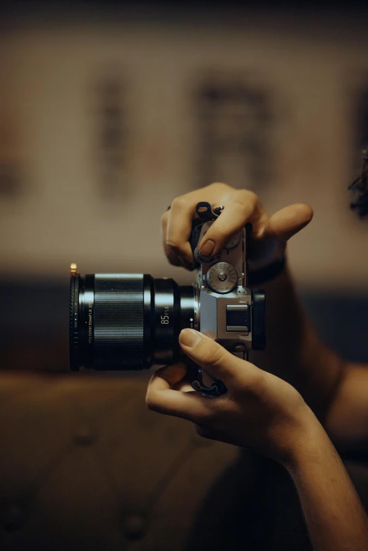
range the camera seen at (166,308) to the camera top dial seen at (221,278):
5.7 centimetres
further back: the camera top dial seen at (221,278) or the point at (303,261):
the point at (303,261)
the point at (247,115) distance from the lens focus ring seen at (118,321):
33.6 centimetres
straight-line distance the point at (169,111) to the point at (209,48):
9.0 centimetres
